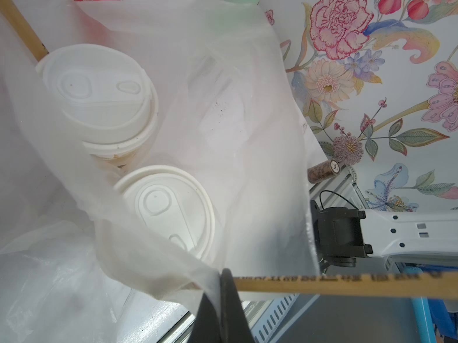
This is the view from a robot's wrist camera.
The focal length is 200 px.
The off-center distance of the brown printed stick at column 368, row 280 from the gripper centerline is 5 cm to the right.
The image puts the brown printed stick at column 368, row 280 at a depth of 7 cm.
